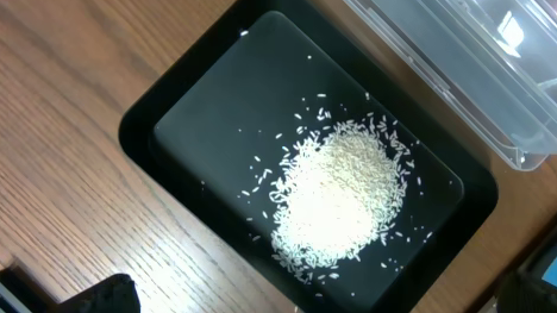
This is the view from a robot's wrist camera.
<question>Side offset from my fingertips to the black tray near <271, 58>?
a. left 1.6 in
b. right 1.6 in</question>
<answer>a</answer>
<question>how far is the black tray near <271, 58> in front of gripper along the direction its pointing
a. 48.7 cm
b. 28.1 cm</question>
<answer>b</answer>
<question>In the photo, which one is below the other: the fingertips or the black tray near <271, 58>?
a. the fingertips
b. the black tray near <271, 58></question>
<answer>a</answer>
